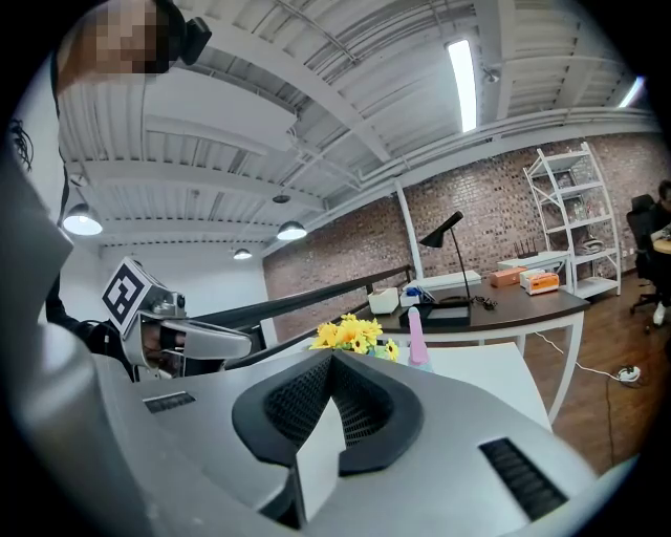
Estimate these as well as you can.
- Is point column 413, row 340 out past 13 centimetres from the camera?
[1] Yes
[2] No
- 1
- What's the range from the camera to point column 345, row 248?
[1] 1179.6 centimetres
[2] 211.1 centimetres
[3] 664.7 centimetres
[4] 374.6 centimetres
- 4
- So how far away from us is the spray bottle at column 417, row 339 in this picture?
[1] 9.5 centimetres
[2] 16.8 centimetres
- 2
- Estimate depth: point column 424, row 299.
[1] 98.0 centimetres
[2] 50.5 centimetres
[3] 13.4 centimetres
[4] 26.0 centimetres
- 1
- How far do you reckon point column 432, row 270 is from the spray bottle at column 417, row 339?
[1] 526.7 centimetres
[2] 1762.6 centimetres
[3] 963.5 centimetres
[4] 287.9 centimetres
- 4
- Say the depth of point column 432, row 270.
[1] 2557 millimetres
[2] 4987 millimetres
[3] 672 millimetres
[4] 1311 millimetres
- 1
